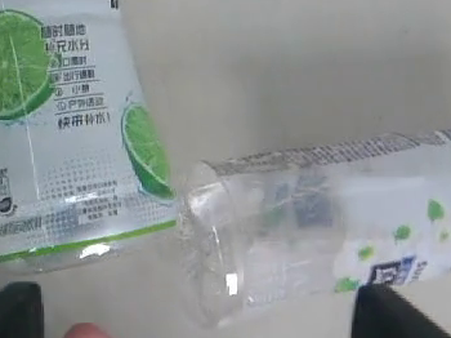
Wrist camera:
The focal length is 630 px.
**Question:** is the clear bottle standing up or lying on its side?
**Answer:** lying on its side

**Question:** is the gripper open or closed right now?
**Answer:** open

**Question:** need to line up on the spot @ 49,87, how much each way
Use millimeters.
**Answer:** left: 49 mm and up: 20 mm

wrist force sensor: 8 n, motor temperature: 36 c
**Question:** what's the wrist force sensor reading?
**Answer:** the wrist force sensor reads 8 n.

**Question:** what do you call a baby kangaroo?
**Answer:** a joey

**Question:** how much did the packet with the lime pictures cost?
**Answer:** i can't tell the price from the photo.

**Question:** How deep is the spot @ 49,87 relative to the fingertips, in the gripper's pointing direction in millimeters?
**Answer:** about 106 mm

